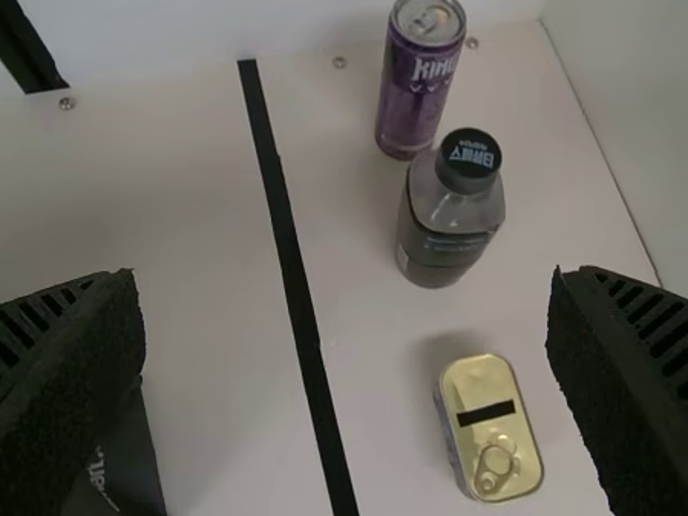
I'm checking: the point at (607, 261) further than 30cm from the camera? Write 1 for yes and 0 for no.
1

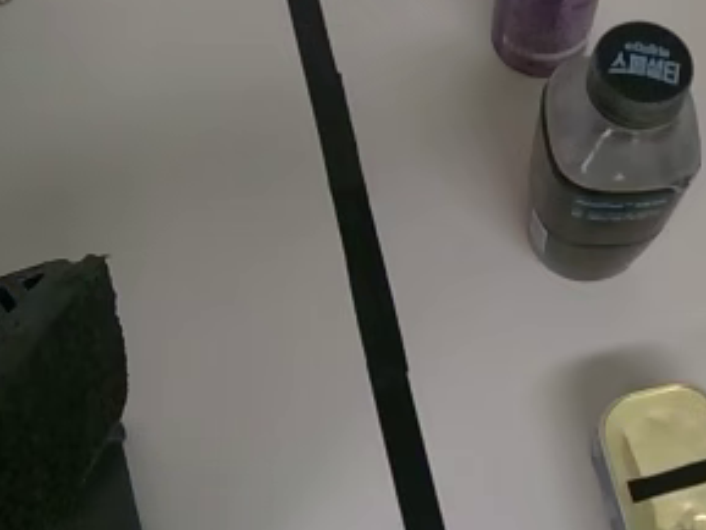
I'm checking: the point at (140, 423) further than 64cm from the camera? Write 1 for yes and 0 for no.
0

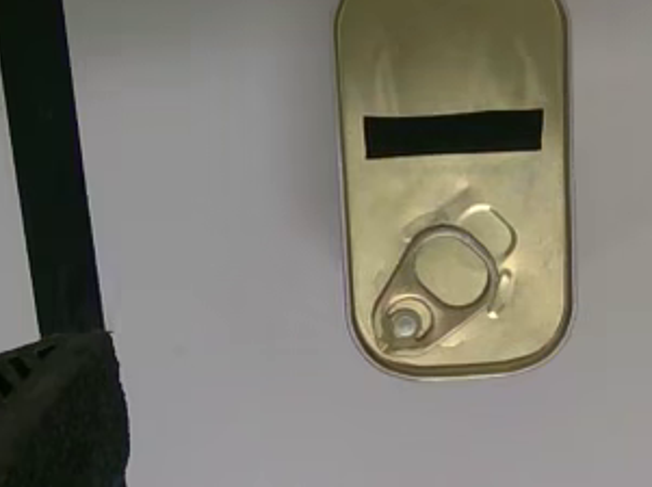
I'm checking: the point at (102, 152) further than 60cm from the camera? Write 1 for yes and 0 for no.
0

